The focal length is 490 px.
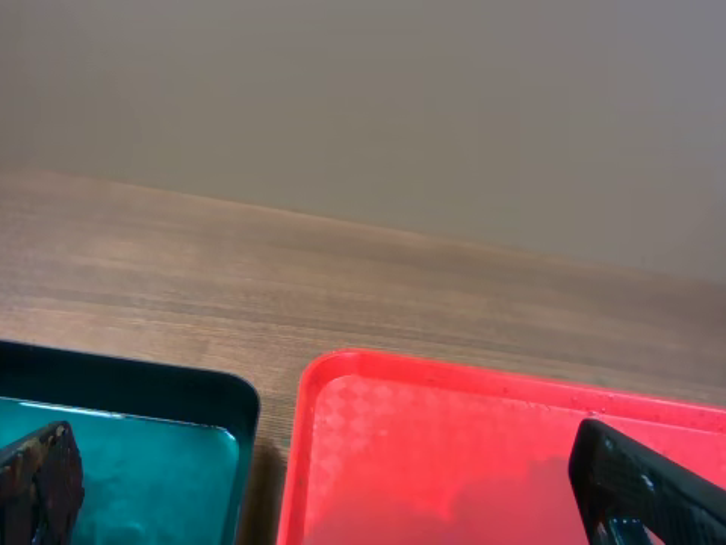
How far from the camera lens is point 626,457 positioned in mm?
82

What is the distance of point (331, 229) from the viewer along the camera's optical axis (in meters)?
0.591

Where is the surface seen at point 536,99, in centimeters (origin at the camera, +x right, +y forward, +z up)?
(18.8, 55.0, 19.0)

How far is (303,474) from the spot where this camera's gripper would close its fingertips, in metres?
0.200

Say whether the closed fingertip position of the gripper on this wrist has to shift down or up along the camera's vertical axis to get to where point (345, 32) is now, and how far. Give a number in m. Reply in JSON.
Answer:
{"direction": "up", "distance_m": 0.284}

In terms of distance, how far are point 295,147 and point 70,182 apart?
27.6cm

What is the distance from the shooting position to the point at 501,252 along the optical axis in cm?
62.7

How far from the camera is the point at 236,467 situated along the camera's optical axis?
0.897ft

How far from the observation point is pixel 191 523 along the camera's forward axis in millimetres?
241

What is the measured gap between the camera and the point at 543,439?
34.8 centimetres

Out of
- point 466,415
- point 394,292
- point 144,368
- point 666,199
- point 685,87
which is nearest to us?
point 144,368

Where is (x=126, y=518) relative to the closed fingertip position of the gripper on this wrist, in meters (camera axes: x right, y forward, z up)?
(-0.110, 0.140, -0.089)

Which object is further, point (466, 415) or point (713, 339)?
point (713, 339)

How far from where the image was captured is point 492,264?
591 millimetres

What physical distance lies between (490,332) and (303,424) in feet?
0.738

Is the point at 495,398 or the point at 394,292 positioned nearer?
the point at 495,398

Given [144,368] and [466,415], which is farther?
[466,415]

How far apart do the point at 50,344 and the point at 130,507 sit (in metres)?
0.154

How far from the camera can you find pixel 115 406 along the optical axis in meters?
0.285

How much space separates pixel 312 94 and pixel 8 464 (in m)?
0.521

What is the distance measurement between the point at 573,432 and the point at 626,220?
14.30 inches

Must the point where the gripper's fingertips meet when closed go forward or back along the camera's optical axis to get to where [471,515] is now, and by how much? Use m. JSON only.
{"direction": "forward", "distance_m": 0.189}

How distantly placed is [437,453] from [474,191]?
1.201 ft

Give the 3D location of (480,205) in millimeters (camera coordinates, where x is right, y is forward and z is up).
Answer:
(142, 612, 82)

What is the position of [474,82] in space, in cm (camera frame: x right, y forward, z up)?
(11.9, 53.9, 20.5)

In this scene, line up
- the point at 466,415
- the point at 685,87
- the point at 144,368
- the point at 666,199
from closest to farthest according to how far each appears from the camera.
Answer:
the point at 144,368
the point at 466,415
the point at 685,87
the point at 666,199

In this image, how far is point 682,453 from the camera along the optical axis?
365 mm
